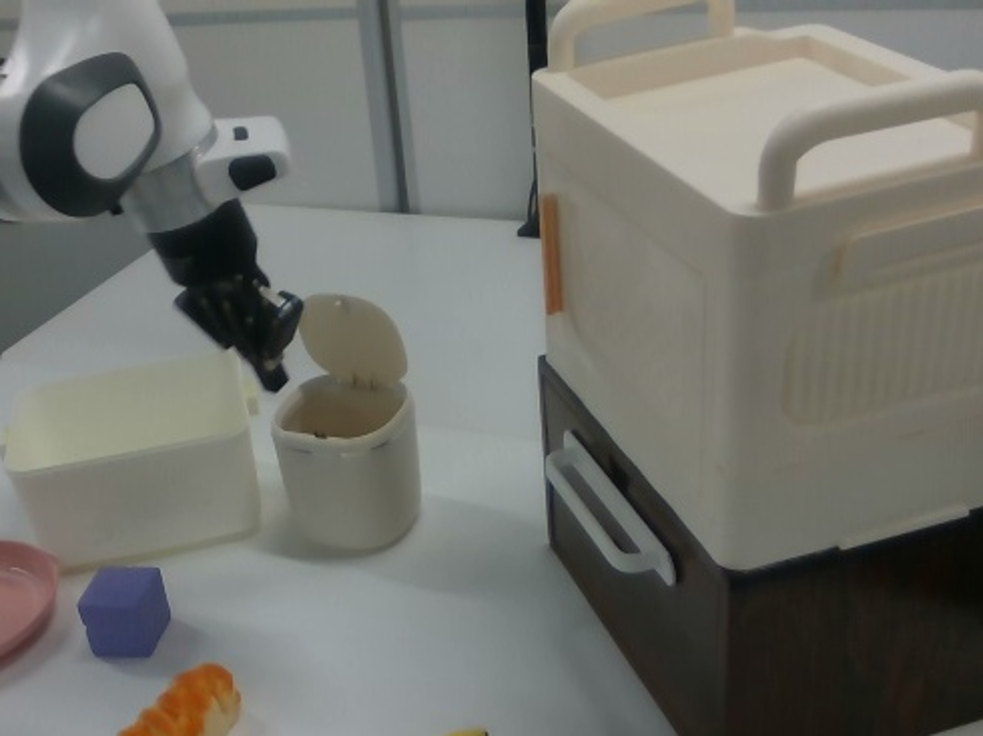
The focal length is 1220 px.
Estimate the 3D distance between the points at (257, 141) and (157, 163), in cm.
7.4
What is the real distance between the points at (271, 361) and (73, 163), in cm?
27.8
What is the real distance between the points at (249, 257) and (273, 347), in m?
0.077
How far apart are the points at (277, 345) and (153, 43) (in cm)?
24.6
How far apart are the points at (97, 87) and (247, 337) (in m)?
0.252
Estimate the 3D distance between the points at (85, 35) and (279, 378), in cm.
32.2
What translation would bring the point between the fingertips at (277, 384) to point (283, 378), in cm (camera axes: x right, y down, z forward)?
0.6, -0.4, -1.6
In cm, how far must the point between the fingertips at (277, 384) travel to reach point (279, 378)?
2.0
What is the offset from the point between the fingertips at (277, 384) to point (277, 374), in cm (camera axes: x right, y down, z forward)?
0.2, -0.6, -2.2
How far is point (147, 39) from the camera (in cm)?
79.8
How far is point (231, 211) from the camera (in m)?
0.892
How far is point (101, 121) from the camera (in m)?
0.757
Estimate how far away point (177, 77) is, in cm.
82.3
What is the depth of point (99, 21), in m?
0.772
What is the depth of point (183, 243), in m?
0.886
